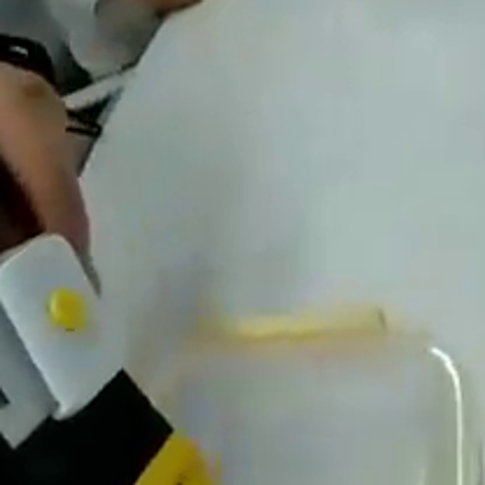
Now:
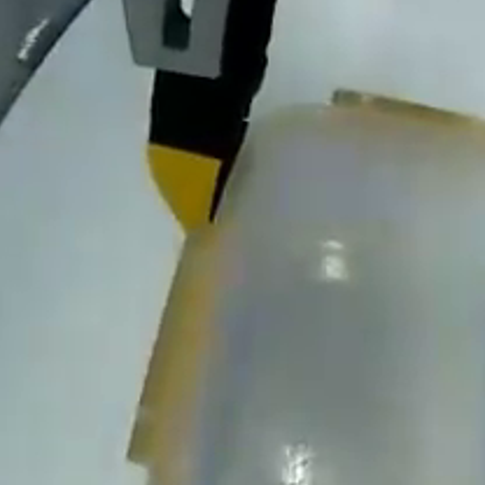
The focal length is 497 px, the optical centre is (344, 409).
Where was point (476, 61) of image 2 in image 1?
[439, 137]
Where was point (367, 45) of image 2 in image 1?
[321, 157]
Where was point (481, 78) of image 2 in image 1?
[443, 159]
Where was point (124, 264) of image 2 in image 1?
hidden
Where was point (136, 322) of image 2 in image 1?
out of view
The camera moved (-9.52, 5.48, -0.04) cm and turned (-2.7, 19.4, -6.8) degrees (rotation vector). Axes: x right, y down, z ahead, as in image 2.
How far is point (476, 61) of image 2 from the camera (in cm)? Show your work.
Same point in image 1: (439, 137)
Lens distortion: too large to triangulate
Estimated depth ≈ 24.8 cm
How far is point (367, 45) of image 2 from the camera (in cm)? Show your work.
Same point in image 1: (321, 157)
Lens distortion: too large to triangulate
Estimated depth ≈ 24.1 cm
